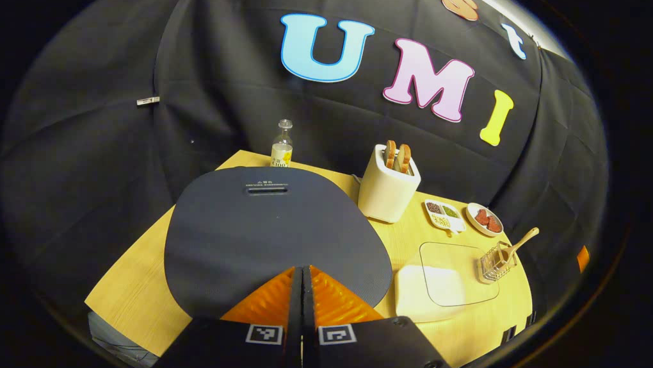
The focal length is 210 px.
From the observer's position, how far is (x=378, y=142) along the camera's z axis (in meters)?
0.725

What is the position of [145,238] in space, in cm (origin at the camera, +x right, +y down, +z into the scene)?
(-38.1, 14.0, 29.3)

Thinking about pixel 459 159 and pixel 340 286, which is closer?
pixel 340 286

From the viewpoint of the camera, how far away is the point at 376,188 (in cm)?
49.5

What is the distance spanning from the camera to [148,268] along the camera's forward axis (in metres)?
0.241

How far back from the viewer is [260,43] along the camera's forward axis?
0.527 meters

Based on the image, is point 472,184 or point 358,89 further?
point 472,184

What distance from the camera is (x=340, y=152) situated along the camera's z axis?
0.746m

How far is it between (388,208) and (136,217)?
0.971 m

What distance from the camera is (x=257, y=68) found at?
0.573 metres

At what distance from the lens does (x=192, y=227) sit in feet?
0.521

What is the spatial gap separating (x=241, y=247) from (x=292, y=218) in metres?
0.060

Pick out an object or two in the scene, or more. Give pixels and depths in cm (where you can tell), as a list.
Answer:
- clear lid [446,279]
- rice cooker [276,234]: 17.8 cm

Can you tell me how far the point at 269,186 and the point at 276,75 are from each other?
1.866 feet

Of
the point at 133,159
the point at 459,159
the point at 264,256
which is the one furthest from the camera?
the point at 459,159

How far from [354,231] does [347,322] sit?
12.1cm

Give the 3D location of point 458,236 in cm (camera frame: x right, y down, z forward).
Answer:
(43.6, 19.3, 54.7)

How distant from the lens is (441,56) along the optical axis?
1.719 ft
